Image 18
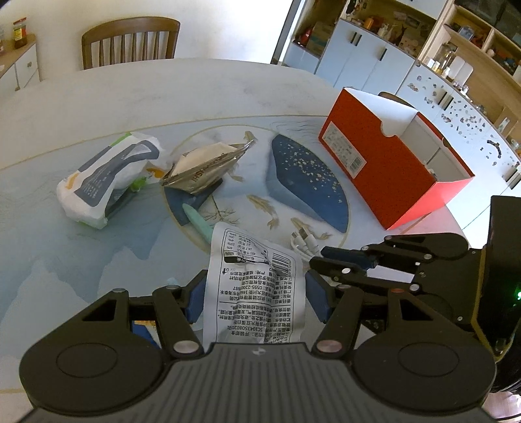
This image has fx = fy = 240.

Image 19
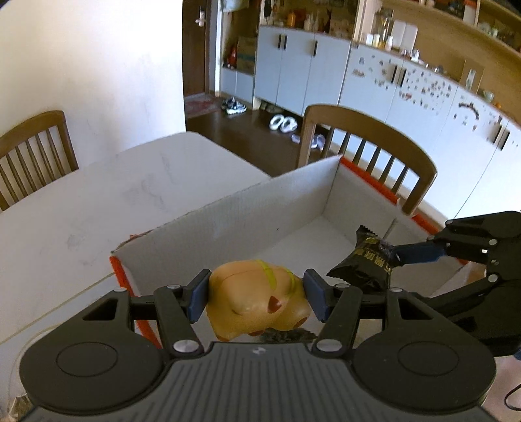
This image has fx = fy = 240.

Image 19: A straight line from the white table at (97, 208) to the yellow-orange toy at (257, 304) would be 34.7 cm long.
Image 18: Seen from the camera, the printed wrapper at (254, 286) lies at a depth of 13.6 cm.
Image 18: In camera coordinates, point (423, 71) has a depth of 139.2 cm.
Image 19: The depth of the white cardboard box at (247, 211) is 24.4 cm.
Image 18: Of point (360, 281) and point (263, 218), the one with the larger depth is point (263, 218).
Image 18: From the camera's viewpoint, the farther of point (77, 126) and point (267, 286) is point (77, 126).
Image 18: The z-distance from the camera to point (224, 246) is 15.2 cm.
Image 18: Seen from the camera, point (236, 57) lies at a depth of 115.1 cm.
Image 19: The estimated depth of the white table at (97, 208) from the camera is 33.9 cm.
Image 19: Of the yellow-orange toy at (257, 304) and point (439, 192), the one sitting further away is point (439, 192).
